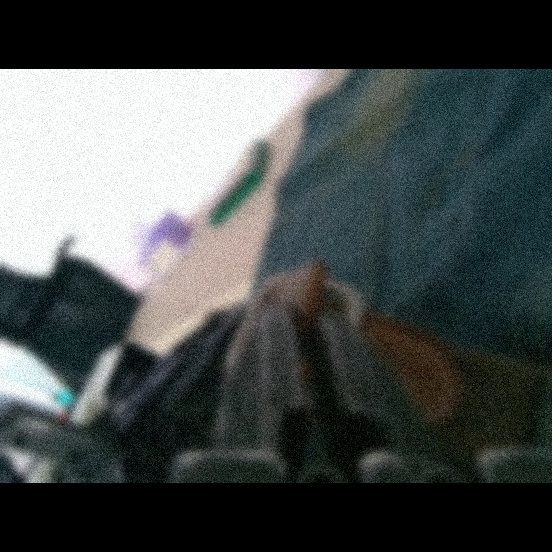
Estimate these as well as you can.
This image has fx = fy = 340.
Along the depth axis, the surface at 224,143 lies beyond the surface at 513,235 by 72.4 cm.
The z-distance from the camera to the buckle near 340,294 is 10.9 cm.
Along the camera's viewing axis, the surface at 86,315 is 100.1 cm out.
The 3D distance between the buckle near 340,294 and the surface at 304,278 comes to 1.5 cm.
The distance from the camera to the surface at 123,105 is 84.3 cm.
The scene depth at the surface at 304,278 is 10.2 cm.
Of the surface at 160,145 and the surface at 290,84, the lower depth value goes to the surface at 290,84.
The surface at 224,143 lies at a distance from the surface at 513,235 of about 83.0 cm.
